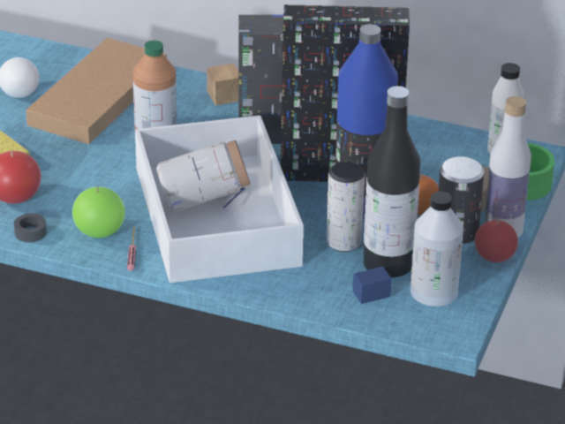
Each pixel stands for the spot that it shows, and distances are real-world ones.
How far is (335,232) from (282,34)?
1.005 feet

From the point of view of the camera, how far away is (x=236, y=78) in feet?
10.951

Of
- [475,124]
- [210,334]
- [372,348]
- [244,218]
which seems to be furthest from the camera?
[210,334]

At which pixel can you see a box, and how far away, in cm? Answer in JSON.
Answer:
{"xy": [89, 93], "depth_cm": 332.2}

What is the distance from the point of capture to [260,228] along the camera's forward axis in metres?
3.074

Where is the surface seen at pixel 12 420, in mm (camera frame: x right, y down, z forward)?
(-490, 379, 3667)

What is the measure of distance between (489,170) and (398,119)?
23.7cm

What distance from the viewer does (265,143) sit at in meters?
3.151

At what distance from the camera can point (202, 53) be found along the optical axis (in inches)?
142.34

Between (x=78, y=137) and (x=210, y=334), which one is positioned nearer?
(x=78, y=137)

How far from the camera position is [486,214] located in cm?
306.1

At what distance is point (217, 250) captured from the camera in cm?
295.1

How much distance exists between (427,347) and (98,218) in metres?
0.535

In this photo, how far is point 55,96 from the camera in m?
3.311

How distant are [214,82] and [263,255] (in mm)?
464

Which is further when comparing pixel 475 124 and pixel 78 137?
pixel 475 124

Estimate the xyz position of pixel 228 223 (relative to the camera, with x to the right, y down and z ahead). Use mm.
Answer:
(-83, 17, 3084)

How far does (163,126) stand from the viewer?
124.64 inches
